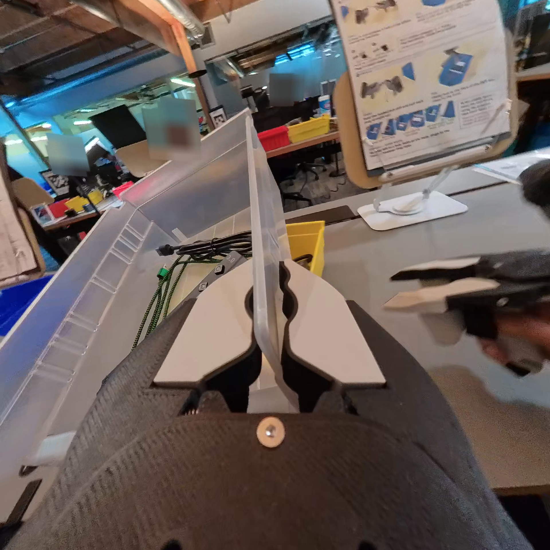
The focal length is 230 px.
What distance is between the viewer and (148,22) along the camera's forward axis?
159.92 inches

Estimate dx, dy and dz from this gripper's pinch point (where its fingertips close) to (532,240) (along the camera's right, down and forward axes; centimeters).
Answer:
(47.8, -5.5, 28.1)

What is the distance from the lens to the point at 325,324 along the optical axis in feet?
0.27

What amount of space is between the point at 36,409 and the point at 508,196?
0.88 meters

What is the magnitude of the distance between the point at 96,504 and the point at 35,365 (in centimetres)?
19.9

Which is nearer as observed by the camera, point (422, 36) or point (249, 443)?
point (249, 443)

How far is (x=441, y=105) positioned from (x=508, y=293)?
47.0 centimetres

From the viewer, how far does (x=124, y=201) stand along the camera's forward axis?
30.4 cm

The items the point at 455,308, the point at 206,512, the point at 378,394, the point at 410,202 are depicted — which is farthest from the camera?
the point at 410,202

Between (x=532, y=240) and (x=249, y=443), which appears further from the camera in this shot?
(x=532, y=240)

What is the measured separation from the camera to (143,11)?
151.93 inches

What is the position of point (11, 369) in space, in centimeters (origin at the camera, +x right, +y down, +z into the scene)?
(-18.2, 6.5, 16.0)

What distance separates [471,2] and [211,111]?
2.55 m

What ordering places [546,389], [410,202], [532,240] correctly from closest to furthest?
[546,389], [532,240], [410,202]

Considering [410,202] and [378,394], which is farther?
[410,202]

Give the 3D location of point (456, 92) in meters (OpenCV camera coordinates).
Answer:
(0.355, -0.357, 0.452)

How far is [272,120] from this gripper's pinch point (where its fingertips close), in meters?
2.86

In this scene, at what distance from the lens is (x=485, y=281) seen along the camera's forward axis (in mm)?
207

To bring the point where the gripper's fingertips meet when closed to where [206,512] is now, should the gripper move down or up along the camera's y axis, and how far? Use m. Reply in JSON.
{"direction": "down", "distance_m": 0.049}

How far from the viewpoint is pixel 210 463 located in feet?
0.15

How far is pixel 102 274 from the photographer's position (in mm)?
242

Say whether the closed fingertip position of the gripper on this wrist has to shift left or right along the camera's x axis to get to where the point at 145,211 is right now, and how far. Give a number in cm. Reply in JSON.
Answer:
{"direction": "left", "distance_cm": 17.8}

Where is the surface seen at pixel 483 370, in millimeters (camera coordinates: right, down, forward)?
(253, 115, 279)

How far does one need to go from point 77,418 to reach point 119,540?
20.7 centimetres

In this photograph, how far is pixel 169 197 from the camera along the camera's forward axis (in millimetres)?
311

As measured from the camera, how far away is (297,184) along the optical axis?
3.52 metres
